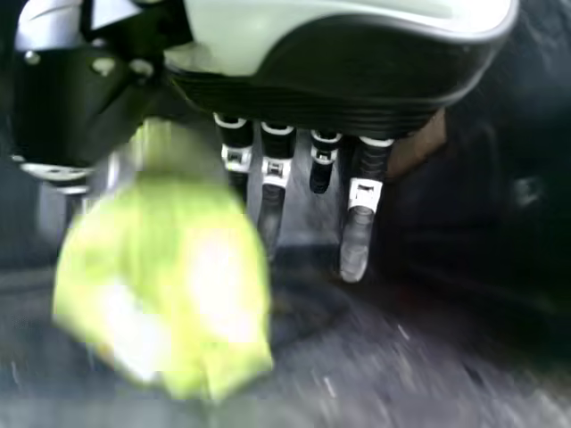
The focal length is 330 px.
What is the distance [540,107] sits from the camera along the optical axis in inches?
2.67

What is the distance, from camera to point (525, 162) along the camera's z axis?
3.02 inches

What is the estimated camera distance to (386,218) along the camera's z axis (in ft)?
0.80

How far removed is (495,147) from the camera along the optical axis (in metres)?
0.09

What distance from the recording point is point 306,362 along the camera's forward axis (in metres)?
0.08

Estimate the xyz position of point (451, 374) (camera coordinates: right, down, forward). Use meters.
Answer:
(0.037, 0.044, 0.066)

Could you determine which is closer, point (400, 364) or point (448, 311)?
point (400, 364)

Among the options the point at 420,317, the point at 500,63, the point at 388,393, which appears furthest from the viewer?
the point at 420,317

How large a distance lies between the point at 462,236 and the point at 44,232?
337mm

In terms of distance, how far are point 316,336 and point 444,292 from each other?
63 millimetres

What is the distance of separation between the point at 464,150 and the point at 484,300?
0.06m

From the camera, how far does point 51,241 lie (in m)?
0.26

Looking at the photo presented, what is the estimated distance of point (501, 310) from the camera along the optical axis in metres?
0.08

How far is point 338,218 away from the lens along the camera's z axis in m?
0.31

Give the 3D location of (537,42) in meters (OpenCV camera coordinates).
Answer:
(0.062, -0.039, 0.064)

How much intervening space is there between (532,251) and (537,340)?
24 millimetres

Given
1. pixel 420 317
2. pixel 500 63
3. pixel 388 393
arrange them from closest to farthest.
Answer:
pixel 388 393 < pixel 500 63 < pixel 420 317

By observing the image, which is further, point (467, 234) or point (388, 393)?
point (467, 234)

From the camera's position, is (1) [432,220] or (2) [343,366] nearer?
(2) [343,366]

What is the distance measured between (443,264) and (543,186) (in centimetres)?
7.5

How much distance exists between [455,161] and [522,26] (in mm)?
65

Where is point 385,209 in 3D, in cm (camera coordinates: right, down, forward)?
(6.7, 1.3, 24.4)

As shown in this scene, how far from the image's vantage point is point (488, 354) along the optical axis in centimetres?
7.2
